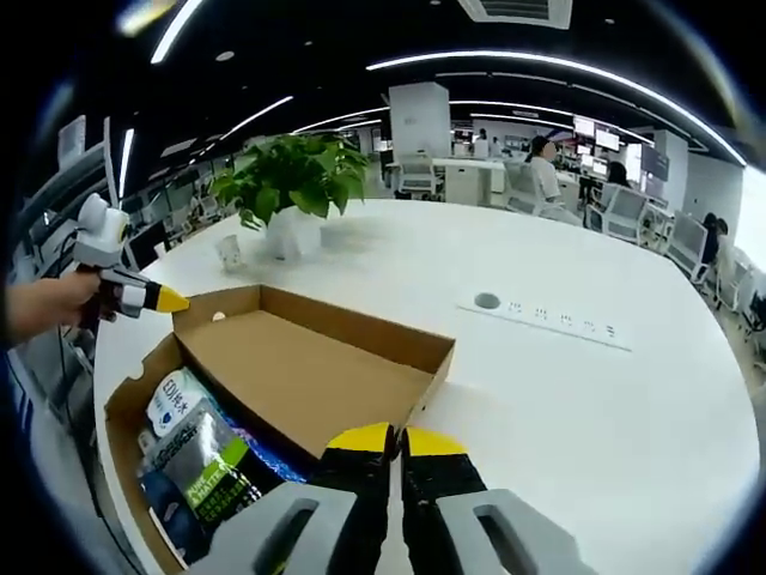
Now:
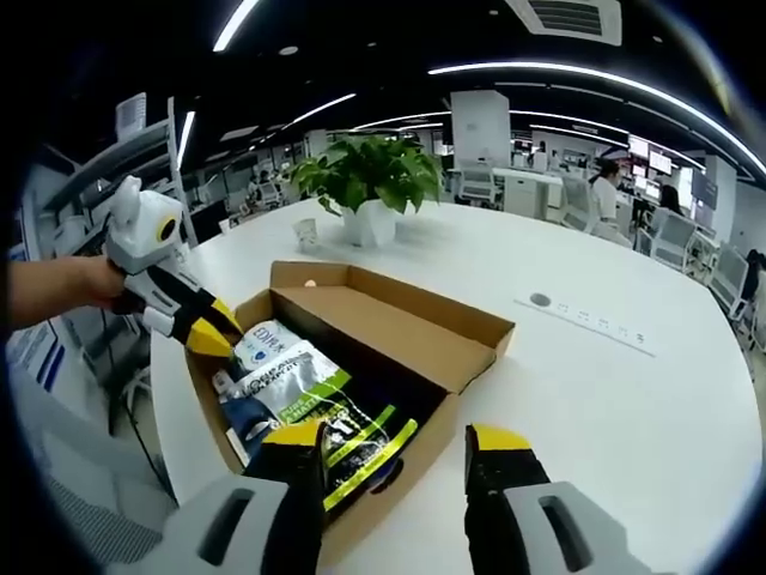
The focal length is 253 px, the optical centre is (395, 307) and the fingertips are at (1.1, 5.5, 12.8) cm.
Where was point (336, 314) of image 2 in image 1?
[244, 354]
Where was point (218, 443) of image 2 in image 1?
[139, 525]
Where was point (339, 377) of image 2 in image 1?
[236, 448]
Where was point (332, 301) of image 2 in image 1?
[241, 335]
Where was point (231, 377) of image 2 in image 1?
[153, 438]
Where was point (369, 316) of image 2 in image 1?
[284, 349]
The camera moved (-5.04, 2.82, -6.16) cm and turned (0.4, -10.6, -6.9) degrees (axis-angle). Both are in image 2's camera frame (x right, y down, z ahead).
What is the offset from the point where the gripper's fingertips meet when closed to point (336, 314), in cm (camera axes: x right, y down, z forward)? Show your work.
Same point in image 1: (244, 354)
Lens distortion: too large to triangulate
Depth by eye ≈ 28.8 cm
Right of the camera = (x − centre x) × depth ÷ focal length = (336 − 395) × 28.8 ÷ 253 = -6.7 cm
Down from the camera = (y − centre y) × depth ÷ focal length = (314 − 307) × 28.8 ÷ 253 = 0.8 cm
From the fingertips = (right, down, depth) − fingertips = (-6.7, 0.8, 28.8) − (1.1, 5.5, 12.8) = (-7.8, -4.7, 16.0) cm
Between the fingers? no
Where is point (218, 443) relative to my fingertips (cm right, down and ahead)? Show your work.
Same point in image 1: (139, 525)
Lens distortion: too large to triangulate
Depth by eye ≈ 13.9 cm
Right of the camera ≈ -13.8 cm
Down from the camera ≈ 10.6 cm
From the fingertips = (right, down, depth) − fingertips = (-13.8, 10.6, 13.9) − (1.1, 5.5, 12.8) = (-14.9, 5.1, 1.1) cm
Between the fingers? no
